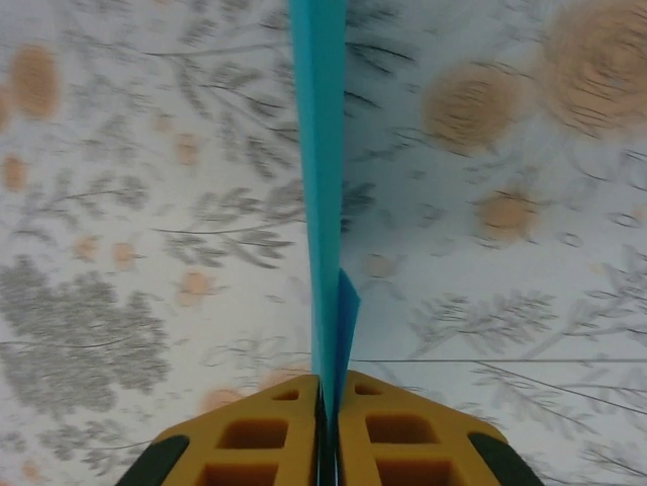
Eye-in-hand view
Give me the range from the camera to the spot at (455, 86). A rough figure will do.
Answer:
~13 cm
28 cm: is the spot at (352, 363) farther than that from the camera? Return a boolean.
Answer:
false
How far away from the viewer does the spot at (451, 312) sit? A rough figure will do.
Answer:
~15 cm
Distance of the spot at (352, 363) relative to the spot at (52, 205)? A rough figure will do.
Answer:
~19 cm
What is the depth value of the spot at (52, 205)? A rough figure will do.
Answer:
~22 cm
